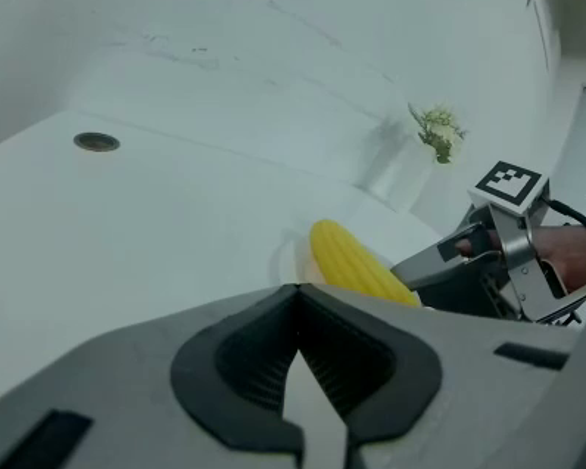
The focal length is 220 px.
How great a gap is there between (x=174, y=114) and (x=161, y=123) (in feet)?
0.110

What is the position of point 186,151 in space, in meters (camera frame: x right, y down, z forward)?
(-0.200, -0.147, 0.367)

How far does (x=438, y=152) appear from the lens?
0.539 metres

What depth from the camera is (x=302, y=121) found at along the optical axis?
1.603 ft

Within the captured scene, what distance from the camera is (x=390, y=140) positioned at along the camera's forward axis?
64.0 centimetres

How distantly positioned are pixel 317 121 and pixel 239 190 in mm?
306

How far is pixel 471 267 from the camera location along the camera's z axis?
7.73 inches

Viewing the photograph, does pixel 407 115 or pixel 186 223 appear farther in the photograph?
pixel 407 115

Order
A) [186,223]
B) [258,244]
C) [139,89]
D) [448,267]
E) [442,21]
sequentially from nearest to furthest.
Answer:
[448,267] → [186,223] → [258,244] → [139,89] → [442,21]

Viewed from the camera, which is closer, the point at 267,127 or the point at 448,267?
the point at 448,267

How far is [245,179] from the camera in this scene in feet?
1.261

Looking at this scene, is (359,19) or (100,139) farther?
(359,19)

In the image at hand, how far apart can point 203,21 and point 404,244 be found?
1.968 ft

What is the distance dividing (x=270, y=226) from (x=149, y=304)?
0.590 ft

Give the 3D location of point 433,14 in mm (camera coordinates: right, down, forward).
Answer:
(441, -632, 389)

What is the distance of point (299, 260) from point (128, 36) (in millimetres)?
482

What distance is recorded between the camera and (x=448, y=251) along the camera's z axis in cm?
20.4

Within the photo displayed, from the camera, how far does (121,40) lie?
0.786ft

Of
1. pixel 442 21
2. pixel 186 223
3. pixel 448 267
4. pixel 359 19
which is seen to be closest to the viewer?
pixel 448 267

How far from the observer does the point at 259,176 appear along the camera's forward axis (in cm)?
42.3

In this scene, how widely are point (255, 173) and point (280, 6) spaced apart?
35.6 centimetres

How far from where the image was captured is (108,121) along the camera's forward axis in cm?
31.3

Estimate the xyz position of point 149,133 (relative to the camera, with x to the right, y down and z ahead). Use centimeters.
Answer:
(-28.3, -18.2, 35.5)
